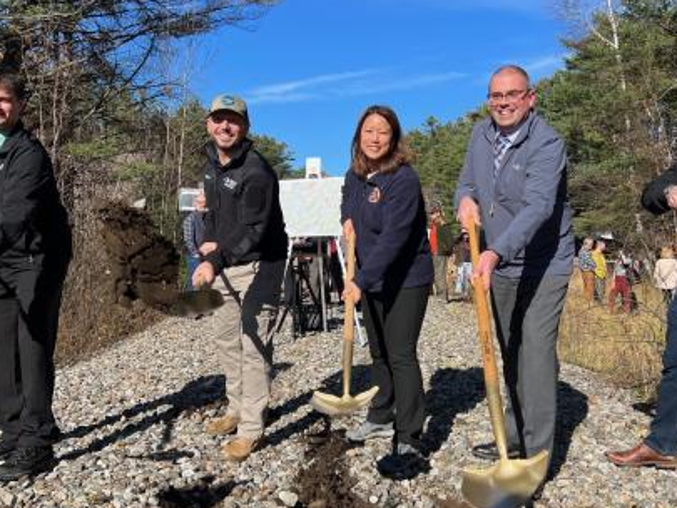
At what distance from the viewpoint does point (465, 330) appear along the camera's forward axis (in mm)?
10476

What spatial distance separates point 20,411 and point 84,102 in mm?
9599

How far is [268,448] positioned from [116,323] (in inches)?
248

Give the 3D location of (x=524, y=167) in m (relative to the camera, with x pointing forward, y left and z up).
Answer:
(3.40, -0.89, 0.41)

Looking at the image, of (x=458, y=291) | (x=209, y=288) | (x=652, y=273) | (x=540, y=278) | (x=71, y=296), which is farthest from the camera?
(x=458, y=291)

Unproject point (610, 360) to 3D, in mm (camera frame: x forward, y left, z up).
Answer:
(6931, -2657, -1035)

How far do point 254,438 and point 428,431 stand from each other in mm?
1162

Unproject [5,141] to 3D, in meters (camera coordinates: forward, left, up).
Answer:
(3.87, 1.77, 0.60)

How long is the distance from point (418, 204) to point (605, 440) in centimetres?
198

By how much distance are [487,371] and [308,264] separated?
716 cm

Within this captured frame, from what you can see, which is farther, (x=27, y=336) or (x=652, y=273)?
(x=652, y=273)

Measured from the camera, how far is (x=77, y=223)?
986 cm

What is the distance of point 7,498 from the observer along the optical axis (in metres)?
3.78

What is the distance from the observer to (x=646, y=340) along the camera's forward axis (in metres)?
6.57

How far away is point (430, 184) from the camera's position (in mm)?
46118

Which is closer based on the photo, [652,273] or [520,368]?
[520,368]

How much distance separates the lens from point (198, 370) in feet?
23.4

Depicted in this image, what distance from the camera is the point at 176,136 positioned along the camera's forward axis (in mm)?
15744

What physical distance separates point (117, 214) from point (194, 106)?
7915 mm

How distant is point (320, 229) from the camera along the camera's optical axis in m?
8.59

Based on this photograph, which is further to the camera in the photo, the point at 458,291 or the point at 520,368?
the point at 458,291

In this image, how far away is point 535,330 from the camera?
348cm

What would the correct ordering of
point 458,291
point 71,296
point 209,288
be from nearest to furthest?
point 209,288, point 71,296, point 458,291
